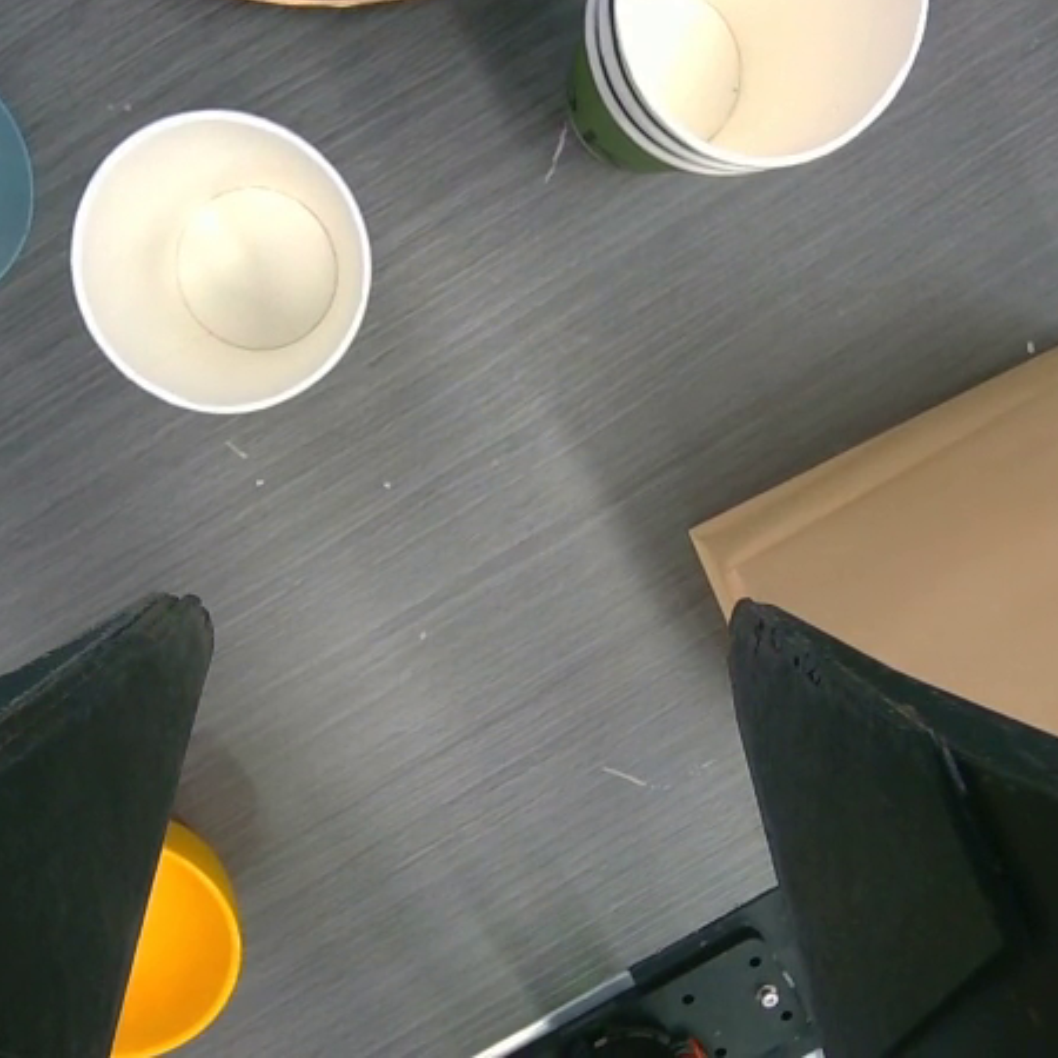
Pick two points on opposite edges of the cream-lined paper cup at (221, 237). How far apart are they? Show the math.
Actual size ≈ 8.8 cm
Edges: (221, 111), (221, 412)
Size in pixels = 412 - 111 = 301 px
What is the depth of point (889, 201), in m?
0.407
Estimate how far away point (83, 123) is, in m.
0.368
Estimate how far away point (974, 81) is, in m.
0.399
